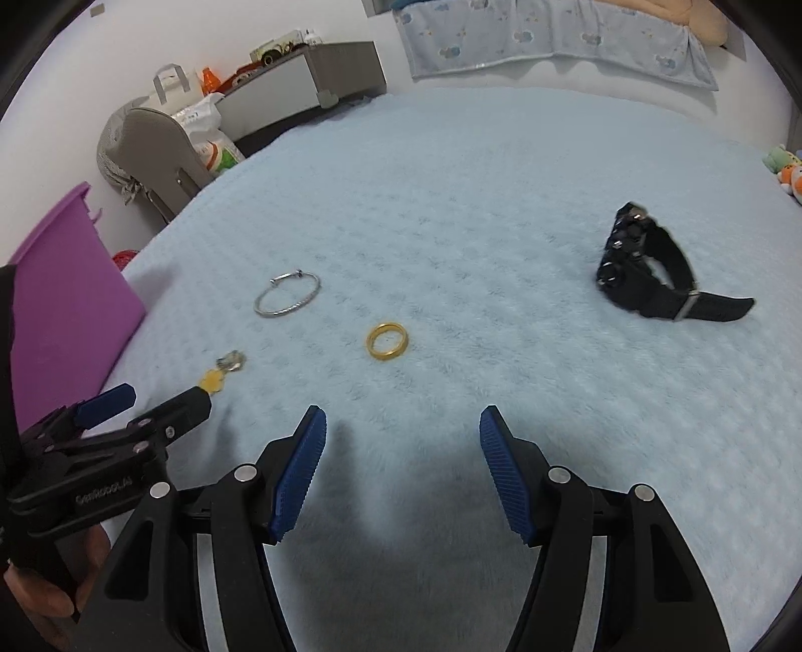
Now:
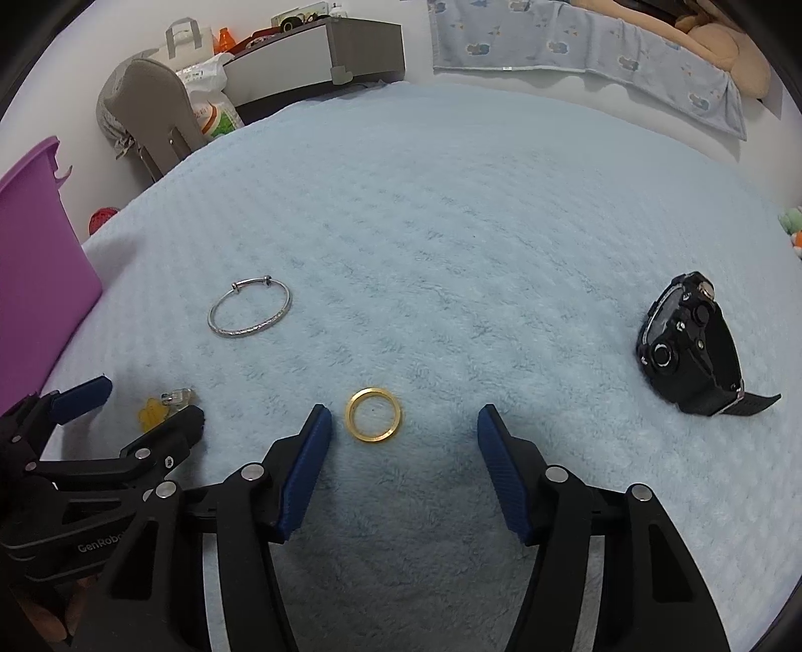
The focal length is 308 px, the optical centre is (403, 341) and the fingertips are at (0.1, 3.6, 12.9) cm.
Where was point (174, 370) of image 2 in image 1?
[229, 347]
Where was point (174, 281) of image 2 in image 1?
[217, 289]
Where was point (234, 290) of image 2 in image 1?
[273, 284]
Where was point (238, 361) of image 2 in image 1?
[283, 330]
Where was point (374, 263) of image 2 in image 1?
[380, 248]
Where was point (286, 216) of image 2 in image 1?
[304, 226]
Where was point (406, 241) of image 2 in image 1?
[403, 229]
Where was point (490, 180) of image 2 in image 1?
[469, 171]
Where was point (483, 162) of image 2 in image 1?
[465, 157]
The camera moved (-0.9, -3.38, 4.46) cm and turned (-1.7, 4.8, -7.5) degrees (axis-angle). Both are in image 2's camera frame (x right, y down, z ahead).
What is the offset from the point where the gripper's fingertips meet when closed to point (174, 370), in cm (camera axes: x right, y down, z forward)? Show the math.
Same point in image 1: (229, 347)
Lens distortion: too large to triangulate
Depth by eye: about 13.6 cm
Right of the camera: about -12.7 cm
Down from the camera: about 1.6 cm
Offset = (right, down, depth) - fingertips = (-12.7, 1.6, 13.6) - (0.1, 3.6, 12.9) = (-12.8, -2.0, 0.7) cm
Would closing now pinch that exact spot? no
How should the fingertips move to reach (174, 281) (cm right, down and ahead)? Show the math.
Same point in image 1: (217, 289)
Lens distortion: noticeable, but triangulation still works here
With the camera's turn undone = (217, 289) rotated by (1.7, -4.8, 7.5) degrees = (188, 249)
Disparity in y = 249 - 281 = -32 px
Pixels from centre = 249 - 341 = -92 px
Depth = (focal length * move down - pixels from centre * move ahead) / disparity = (308 * (-3.38) - (-92) * 4.46) / (-32) = (-1041.04 - (-410.32)) / (-32) = -630.72 / (-32) = 19.7 cm
Right of the camera: about -18.7 cm
Down from the camera: about -5.0 cm
Offset = (right, down, depth) - fingertips = (-18.7, -5.0, 19.7) - (0.1, 3.6, 12.9) = (-18.8, -8.6, 6.8) cm
Would closing now pinch that exact spot? no
